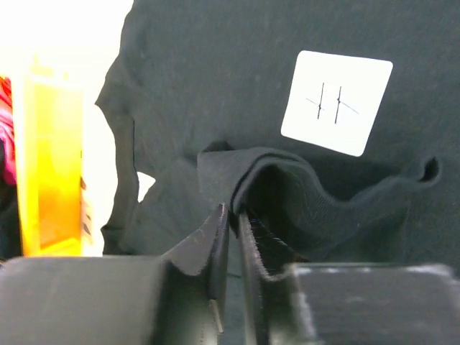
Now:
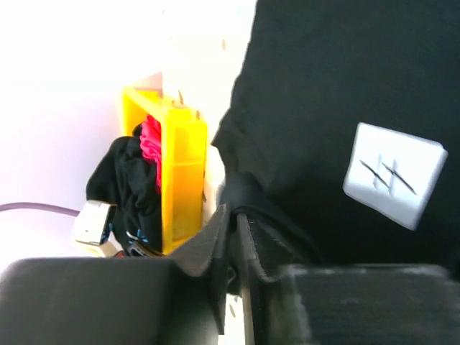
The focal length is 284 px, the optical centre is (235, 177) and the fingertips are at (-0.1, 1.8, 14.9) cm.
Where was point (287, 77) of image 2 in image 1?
[202, 6]
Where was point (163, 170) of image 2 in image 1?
[19, 145]
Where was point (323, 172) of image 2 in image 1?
[254, 117]
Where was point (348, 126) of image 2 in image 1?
[285, 57]
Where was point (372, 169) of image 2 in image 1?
[315, 103]
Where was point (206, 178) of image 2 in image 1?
[85, 158]
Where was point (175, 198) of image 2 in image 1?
[41, 185]
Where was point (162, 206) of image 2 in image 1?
[19, 200]
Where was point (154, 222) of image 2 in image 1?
[8, 223]
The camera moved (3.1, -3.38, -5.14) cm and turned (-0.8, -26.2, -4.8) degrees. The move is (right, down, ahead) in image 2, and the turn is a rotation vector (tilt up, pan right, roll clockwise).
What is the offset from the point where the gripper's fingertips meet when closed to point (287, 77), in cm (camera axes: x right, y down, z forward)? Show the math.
Match in image 1: (202, 6)
Lens distortion: small
Without the rotation = (202, 6) rotated by (0.8, 26.2, 4.8) degrees = (353, -8)
Shift in y = -8 − 77 = -85 px
Pixels from centre = -8 − 177 = -185 px
Depth = (focal length × move down − pixels from centre × move ahead) / shift = (284 × (-3.38) − (-185) × (-5.14)) / (-85) = (-959.92 − 950.9) / (-85) = -1910.82 / (-85) = 22.5 cm
Right of the camera = (x − centre x) × depth / focal length = (287 − 235) × 22.5 / 284 = 4.1 cm
Down from the camera = (y − centre y) × depth / focal length = (77 − 177) × 22.5 / 284 = -7.9 cm
Offset = (right, down, depth) − fingertips = (4.1, -7.9, 22.5) − (-0.1, 1.8, 14.9) = (4.2, -9.7, 7.6) cm
Between the fingers? no
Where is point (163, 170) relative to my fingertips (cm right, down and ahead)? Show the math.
Match in image 1: (19, 145)
Lens distortion: small
Without the rotation = (19, 145) rotated by (0.8, 26.2, 4.8) degrees = (182, 138)
Shift in y = 138 − 170 = -32 px
Pixels from centre = 138 − 177 = -39 px
Depth = (focal length × move down − pixels from centre × move ahead) / shift = (284 × (-3.38) − (-39) × (-5.14)) / (-32) = (-959.92 − 200.46) / (-32) = -1160.38 / (-32) = 36.3 cm
Right of the camera = (x − centre x) × depth / focal length = (163 − 235) × 36.3 / 284 = -9.2 cm
Down from the camera = (y − centre y) × depth / focal length = (170 − 177) × 36.3 / 284 = -0.9 cm
Offset = (right, down, depth) − fingertips = (-9.2, -0.9, 36.3) − (-0.1, 1.8, 14.9) = (-9.1, -2.7, 21.4) cm
Between the fingers? no
